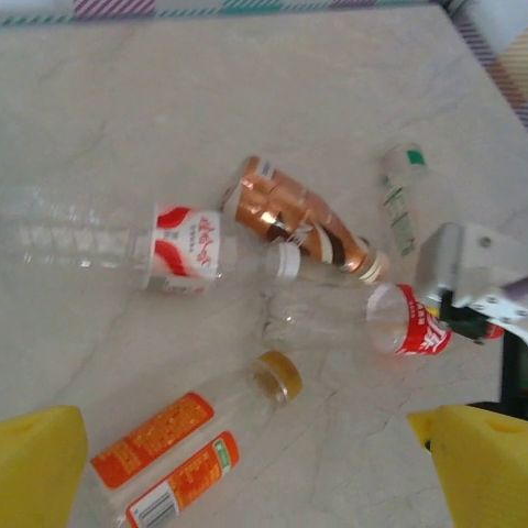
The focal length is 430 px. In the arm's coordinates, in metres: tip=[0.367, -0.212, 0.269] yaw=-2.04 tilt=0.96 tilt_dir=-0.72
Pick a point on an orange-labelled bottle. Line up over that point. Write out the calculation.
Orange-labelled bottle: pixel (168, 457)
Where the gripper would land: (152, 461)
Error right in the image ≈ 0.010 m
Error up in the image ≈ 0.003 m
Image right, in the arm's axes = (cos(yaw), sin(yaw)) = (cos(-2.04), sin(-2.04)) = (-0.452, -0.892)
Image up, in the arm's axes = (-sin(yaw), cos(yaw)) = (0.892, -0.452)
Move = error right · image right + error up · image up = 0.010 · (-0.452, -0.892) + 0.003 · (0.892, -0.452) = (-0.002, -0.010) m
New position = tip + move = (0.367, -0.212) + (-0.002, -0.010) = (0.365, -0.222) m
Distance to move = √((-0.002)² + (-0.010)²) = 0.010 m
Lined up already (within 0.02 m)? 0.010 < 0.02, so yes
